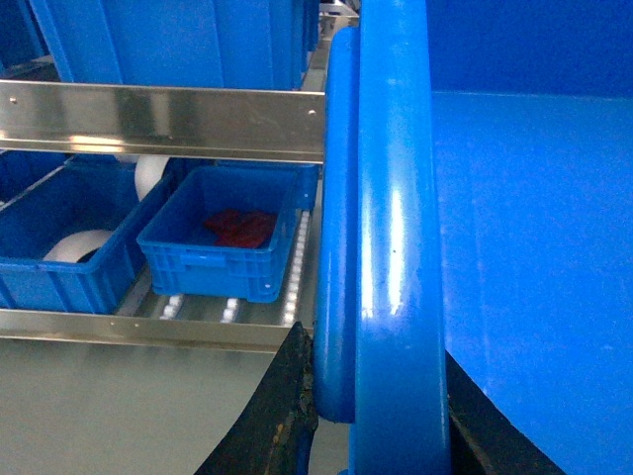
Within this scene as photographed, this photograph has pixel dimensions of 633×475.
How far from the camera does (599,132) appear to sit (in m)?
0.268

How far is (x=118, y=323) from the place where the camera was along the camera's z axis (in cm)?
92.1

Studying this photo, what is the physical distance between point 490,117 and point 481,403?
0.249 m

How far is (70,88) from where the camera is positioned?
1.540ft

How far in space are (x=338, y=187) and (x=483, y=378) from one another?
0.166m

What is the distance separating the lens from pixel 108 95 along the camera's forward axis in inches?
18.66

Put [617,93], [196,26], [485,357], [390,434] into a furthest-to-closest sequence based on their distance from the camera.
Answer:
1. [196,26]
2. [617,93]
3. [485,357]
4. [390,434]

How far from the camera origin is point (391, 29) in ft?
0.297

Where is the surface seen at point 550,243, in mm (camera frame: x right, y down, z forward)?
(134, -1, 240)

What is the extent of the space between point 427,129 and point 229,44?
1.676ft

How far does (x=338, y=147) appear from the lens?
89mm

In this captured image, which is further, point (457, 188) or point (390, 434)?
point (457, 188)

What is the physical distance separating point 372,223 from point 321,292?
0.057 feet

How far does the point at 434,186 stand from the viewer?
0.261ft

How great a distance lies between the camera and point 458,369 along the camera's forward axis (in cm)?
7.6

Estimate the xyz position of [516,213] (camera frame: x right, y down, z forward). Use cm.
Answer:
(11.7, -2.0, 24.7)

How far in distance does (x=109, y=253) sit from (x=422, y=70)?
0.946m

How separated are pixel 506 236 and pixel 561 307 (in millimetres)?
50

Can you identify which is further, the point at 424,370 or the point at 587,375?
the point at 587,375

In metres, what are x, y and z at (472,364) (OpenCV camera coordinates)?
(0.076, 0.063, 0.210)

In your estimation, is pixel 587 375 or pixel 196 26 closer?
pixel 587 375

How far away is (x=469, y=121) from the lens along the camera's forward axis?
0.272m

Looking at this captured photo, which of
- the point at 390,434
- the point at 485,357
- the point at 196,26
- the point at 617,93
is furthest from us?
the point at 196,26
